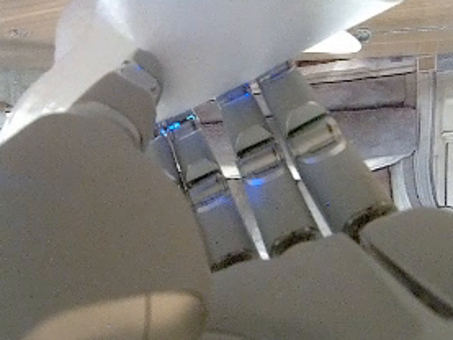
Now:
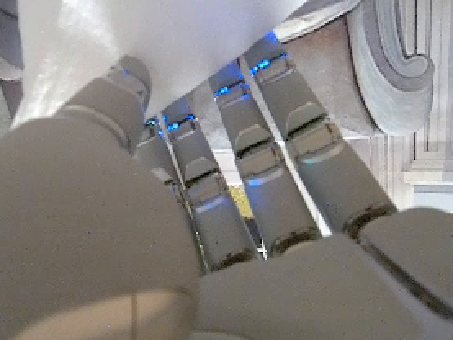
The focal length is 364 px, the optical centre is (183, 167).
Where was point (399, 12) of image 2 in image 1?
[433, 172]
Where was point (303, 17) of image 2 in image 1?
hidden
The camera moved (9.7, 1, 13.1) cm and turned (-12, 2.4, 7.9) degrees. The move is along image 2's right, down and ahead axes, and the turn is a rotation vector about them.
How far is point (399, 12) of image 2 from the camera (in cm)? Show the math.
In image 1: (433, 172)
Lens distortion: small, but non-square pixels can throw off triangulation
Estimated depth ≈ 47.3 cm
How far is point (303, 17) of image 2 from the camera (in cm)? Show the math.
In image 1: hidden, so can't triangulate
Estimated depth ≈ 51.7 cm
